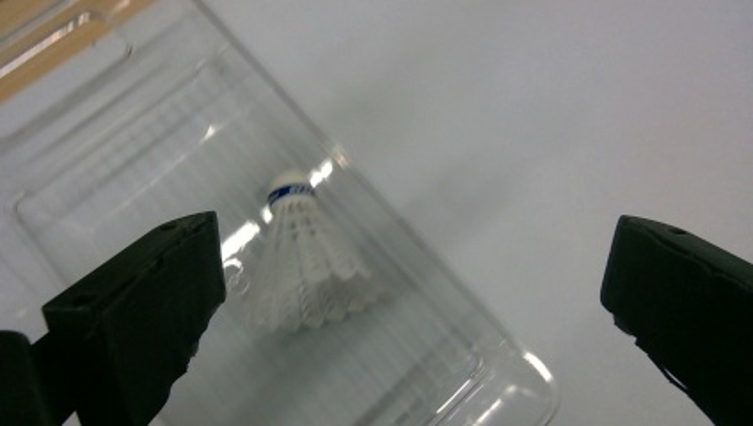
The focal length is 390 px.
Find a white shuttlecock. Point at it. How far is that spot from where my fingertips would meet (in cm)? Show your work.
Where the fingertips would meet: at (409, 238), depth ≈ 11.4 cm
White shuttlecock: at (311, 286), depth ≈ 21.0 cm
Forward = object depth - fingertip depth = 21.0 - 11.4 = 9.6 cm
Right of the fingertips ≈ -4.5 cm
Down from the fingertips ≈ 3.2 cm
Total distance = √(forward² + right² + down²) = √(9.6² + (-4.5)² + 3.2²) = 11.1 cm
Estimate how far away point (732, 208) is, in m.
0.224
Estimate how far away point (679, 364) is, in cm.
7.0
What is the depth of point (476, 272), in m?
0.214
